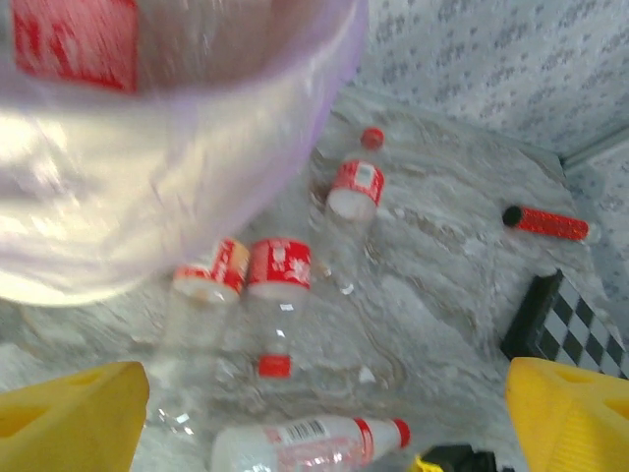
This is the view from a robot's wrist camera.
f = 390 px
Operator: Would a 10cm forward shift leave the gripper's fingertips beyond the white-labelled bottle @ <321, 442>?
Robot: No.
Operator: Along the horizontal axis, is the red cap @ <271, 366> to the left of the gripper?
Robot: Yes.
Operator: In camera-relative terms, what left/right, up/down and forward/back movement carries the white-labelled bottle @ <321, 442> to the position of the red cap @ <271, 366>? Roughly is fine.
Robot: 5cm to the left; 6cm up; 2cm forward.
